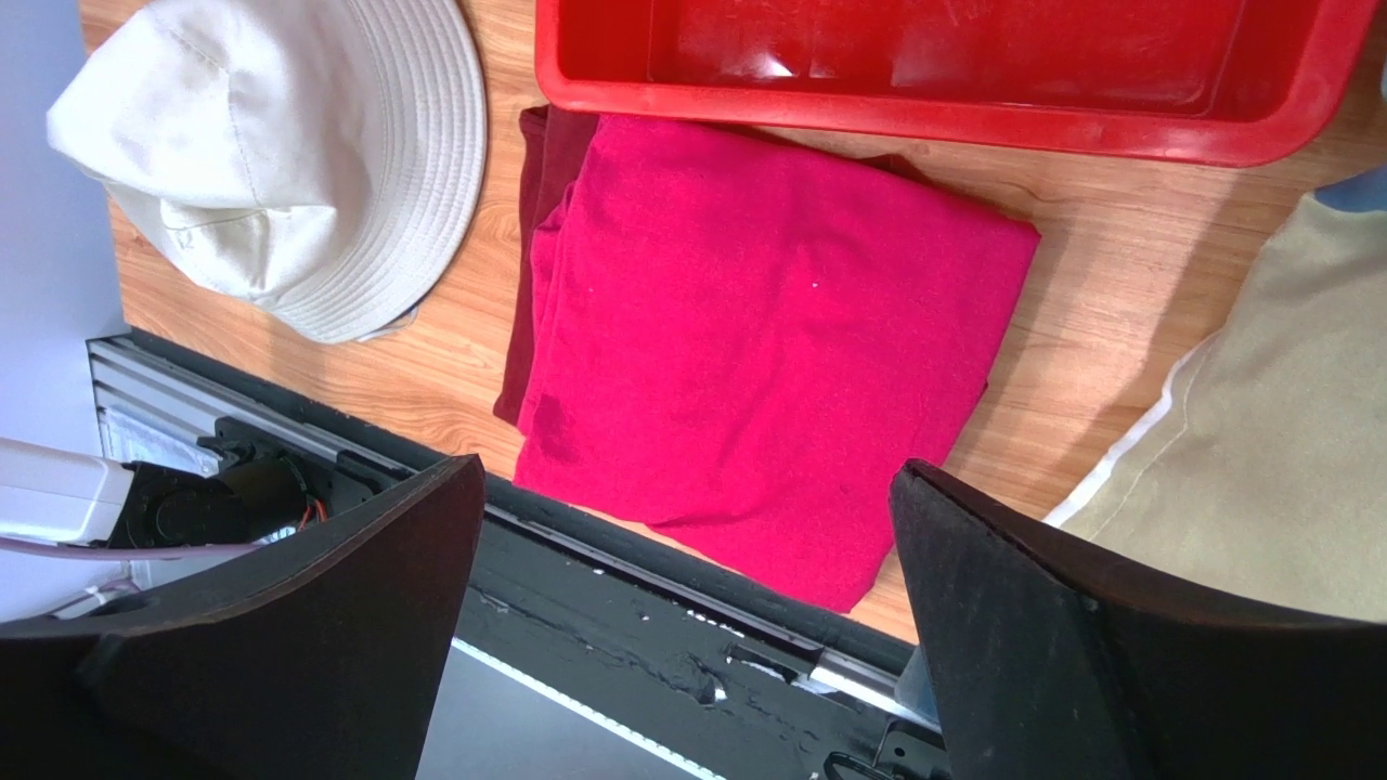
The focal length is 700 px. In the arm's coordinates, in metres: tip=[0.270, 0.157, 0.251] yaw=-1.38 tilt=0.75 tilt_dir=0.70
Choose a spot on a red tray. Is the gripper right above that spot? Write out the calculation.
Red tray: pixel (1167, 79)
Where the gripper would land: (869, 327)
Offset right in the picture ≈ 0.110 m
Offset up in the picture ≈ 0.103 m
Picture right, in the arm's axes = (cos(yaw), sin(yaw)) = (cos(-1.38), sin(-1.38)) = (0.190, -0.982)
Picture up, in the arm's axes = (-sin(yaw), cos(yaw)) = (0.982, 0.190)
Move = offset right × picture right + offset up × picture up = 0.110 × (0.190, -0.982) + 0.103 × (0.982, 0.190) = (0.122, -0.088) m
Target = tip + move = (0.270, 0.157) + (0.122, -0.088) = (0.392, 0.069) m
Length of the move = √(0.122² + (-0.088)²) = 0.150 m
Lined up (within 0.02 m)? 0.150 ≥ 0.02, so no
